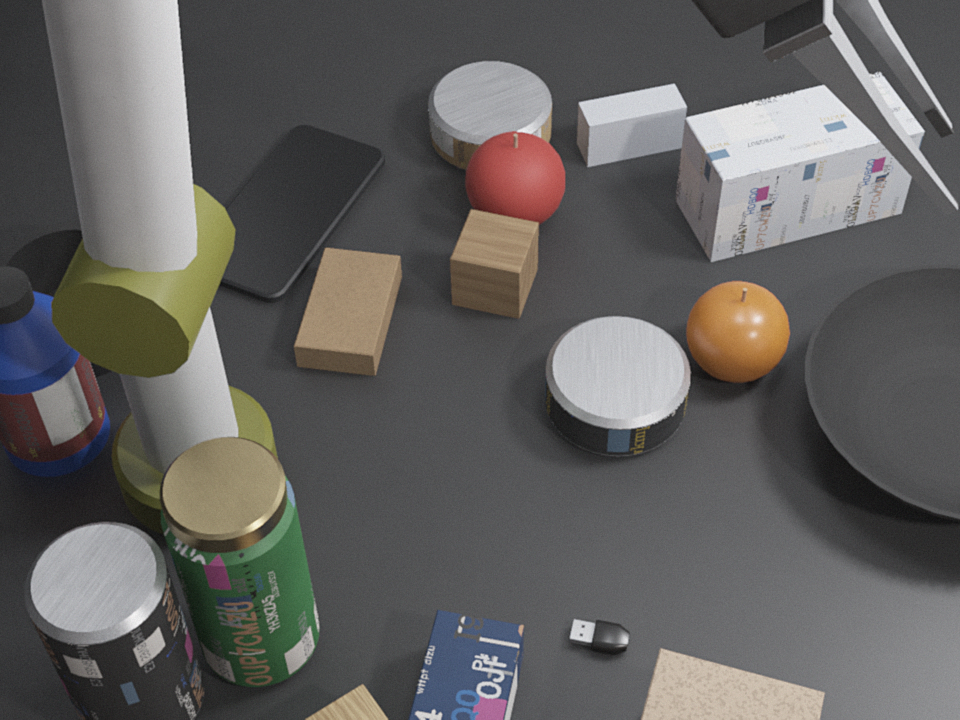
Q1. Could you check which is nearer to the camera, the plug at pixel (600, 636) or point (77, 236)?
(A) point (77, 236)
(B) the plug at pixel (600, 636)
A1. (B)

Q2. Along the viewing direction, how far away is the block at pixel (631, 125)?
(A) 1038 millimeters
(B) 8905 millimeters
(C) 4350 millimeters
(D) 2125 millimeters
A2. (A)

Q3. I need to know if the phone at pixel (295, 208) is closer than 770 millimeters to the camera.
(A) Yes
(B) No
A3. (B)

